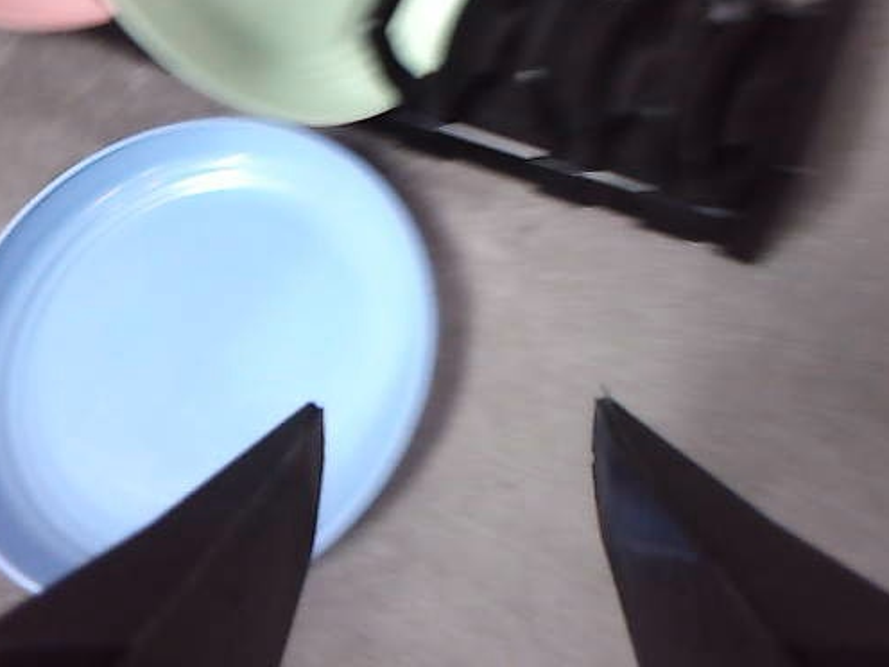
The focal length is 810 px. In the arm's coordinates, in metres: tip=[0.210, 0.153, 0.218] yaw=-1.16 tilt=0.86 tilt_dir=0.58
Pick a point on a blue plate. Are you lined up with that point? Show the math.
Blue plate: pixel (221, 273)
Where the gripper would land if it went straight down: (555, 561)
Error right in the picture ≈ -0.137 m
Error up in the picture ≈ 0.115 m
Picture right, in the arm's axes = (cos(yaw), sin(yaw)) = (cos(-1.16), sin(-1.16)) = (0.399, -0.917)
Picture up, in the arm's axes = (-sin(yaw), cos(yaw)) = (0.917, 0.399)
Move = error right × picture right + error up × picture up = -0.137 × (0.399, -0.917) + 0.115 × (0.917, 0.399) = (0.051, 0.172) m
Target = tip + move = (0.210, 0.153) + (0.051, 0.172) = (0.261, 0.325) m
Distance to move = √(0.051² + 0.172²) = 0.179 m
Lined up (within 0.02 m)? 0.179 ≥ 0.02, so no
